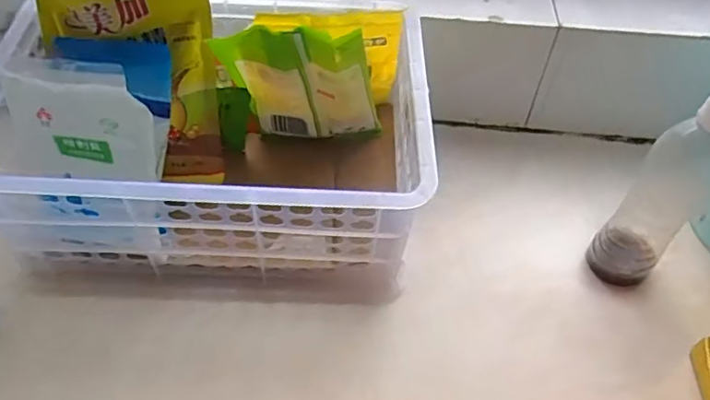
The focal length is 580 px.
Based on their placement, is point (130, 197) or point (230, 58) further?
point (230, 58)

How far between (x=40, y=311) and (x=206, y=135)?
0.205 m

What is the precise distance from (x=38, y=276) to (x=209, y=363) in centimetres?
17.0

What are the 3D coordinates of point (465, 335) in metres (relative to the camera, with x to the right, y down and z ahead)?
(0.097, 0.120, 0.509)

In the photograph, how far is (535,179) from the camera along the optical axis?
61.8cm

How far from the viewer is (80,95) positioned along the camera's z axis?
1.451 ft

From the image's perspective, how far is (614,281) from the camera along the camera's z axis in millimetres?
548

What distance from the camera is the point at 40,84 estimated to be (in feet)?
1.458

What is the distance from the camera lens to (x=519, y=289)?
54.1cm

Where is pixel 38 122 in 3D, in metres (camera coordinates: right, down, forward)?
(-0.255, -0.063, 0.466)

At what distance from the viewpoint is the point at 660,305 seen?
1.771 ft

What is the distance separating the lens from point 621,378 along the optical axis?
49.2 cm

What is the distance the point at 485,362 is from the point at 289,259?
189 millimetres

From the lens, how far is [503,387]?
18.98 inches

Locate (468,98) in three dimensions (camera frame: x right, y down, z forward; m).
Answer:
(0.127, -0.114, 0.644)

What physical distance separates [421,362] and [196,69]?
0.322 m

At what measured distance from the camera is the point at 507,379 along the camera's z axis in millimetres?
487

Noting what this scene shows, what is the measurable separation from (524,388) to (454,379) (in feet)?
0.193

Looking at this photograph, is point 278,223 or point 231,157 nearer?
point 278,223

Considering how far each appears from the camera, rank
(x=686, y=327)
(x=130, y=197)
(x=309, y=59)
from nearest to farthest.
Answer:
(x=130, y=197), (x=309, y=59), (x=686, y=327)

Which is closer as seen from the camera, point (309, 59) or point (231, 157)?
point (309, 59)

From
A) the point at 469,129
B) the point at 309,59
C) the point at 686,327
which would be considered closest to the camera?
the point at 309,59

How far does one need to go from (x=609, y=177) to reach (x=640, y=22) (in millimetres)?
157
